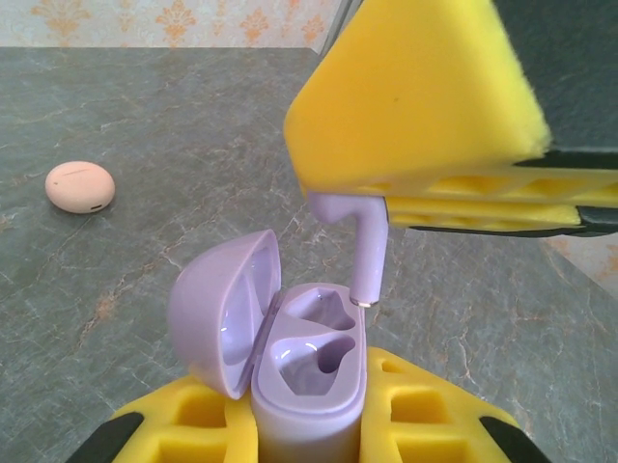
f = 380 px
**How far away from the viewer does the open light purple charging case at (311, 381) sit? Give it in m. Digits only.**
0.071

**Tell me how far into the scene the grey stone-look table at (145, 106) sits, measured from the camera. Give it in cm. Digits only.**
43.2

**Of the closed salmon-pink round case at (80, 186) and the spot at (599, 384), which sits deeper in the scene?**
spot at (599, 384)

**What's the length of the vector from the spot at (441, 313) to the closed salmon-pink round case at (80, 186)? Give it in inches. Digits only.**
13.8

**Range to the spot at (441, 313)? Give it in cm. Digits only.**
38.6

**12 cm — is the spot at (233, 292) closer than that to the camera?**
yep

